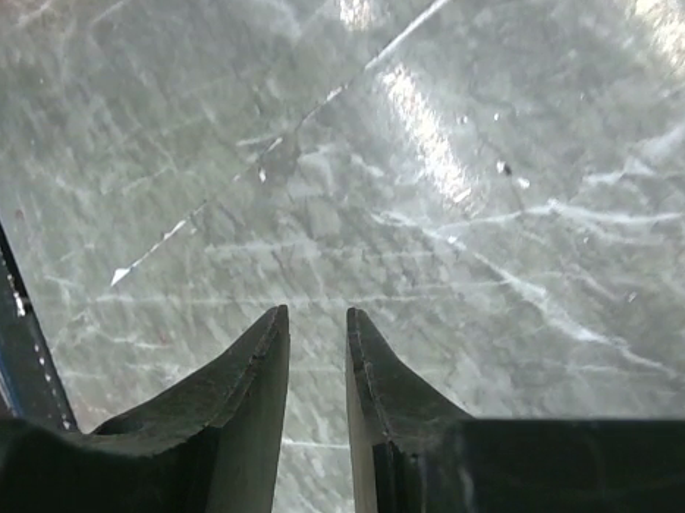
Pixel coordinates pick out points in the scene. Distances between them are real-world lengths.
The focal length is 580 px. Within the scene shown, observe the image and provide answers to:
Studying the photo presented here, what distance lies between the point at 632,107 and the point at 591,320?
7.6 centimetres

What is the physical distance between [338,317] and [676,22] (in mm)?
177

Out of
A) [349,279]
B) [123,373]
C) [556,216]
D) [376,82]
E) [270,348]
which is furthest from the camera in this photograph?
[123,373]

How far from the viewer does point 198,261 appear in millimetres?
324

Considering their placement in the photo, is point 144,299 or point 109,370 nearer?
point 144,299

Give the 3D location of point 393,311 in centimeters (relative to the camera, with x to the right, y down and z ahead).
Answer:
(2.3, 2.4, 25.8)

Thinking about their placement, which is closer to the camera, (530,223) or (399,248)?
(530,223)

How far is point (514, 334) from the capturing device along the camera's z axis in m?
0.229

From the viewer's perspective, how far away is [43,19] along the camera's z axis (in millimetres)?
379

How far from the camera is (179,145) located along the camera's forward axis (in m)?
0.321

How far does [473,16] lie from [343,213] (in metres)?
0.098

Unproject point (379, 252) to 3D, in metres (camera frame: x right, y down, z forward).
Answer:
(0.016, -0.002, 0.258)

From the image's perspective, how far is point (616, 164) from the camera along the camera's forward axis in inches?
7.90

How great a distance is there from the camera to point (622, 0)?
19.3cm

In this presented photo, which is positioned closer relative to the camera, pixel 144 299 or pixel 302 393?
pixel 302 393

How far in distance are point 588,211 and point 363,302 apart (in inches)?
4.16

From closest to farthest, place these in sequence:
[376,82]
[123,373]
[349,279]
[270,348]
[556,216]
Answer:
[270,348] < [556,216] < [376,82] < [349,279] < [123,373]

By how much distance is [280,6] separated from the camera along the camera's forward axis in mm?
270

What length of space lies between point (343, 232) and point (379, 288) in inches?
1.20

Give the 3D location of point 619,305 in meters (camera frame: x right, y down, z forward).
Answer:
(0.099, 0.018, 0.206)

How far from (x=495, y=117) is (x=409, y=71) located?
42 mm

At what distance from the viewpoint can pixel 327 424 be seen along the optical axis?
288 mm

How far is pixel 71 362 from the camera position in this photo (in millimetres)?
415
